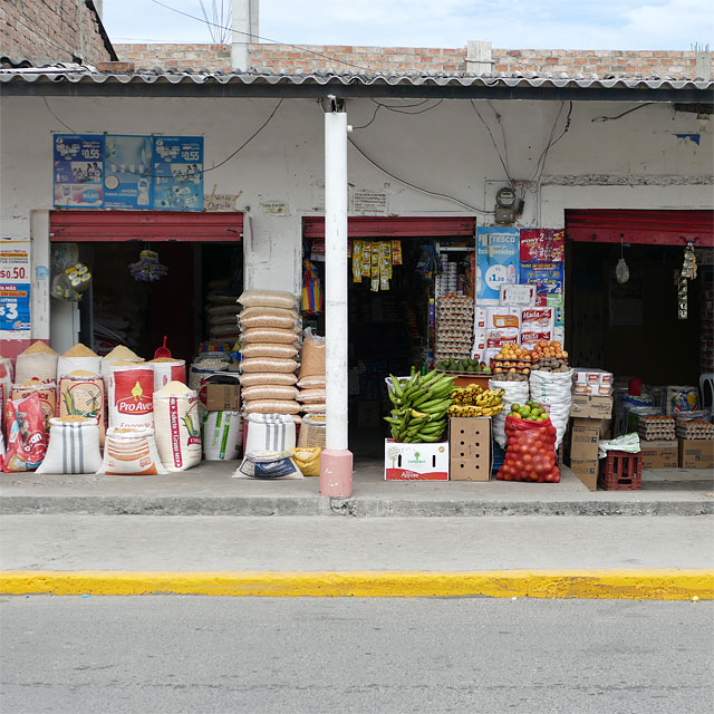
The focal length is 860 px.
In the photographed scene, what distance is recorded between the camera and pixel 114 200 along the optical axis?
10.0 meters

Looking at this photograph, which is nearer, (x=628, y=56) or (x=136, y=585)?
(x=136, y=585)

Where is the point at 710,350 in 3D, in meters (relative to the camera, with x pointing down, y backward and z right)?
(-0.08, -11.37, 4.65)

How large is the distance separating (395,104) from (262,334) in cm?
308

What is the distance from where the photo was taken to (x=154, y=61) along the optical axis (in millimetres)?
15648

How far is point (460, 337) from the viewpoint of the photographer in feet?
33.7

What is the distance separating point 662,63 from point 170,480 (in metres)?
11.8

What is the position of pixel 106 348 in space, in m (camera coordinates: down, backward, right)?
(-0.11, -11.66, -3.38)

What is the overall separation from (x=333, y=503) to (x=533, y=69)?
10.4m

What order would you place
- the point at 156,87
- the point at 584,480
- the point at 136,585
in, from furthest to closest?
the point at 584,480 → the point at 156,87 → the point at 136,585

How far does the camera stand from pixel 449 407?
8.82m

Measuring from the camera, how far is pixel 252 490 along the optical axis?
8172mm

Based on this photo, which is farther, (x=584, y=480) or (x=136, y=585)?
(x=584, y=480)

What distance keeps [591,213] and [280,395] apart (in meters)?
4.35

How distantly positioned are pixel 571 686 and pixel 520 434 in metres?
4.36

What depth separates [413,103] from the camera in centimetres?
993

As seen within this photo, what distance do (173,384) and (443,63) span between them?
877cm

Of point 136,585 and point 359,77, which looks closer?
point 136,585

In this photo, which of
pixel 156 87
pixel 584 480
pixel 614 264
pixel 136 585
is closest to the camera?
pixel 136 585

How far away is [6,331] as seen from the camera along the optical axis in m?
10.1

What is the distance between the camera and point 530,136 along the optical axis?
1015 cm

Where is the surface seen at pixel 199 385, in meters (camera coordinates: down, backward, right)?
(0.34, -10.33, -1.89)

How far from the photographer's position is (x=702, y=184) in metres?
10.3
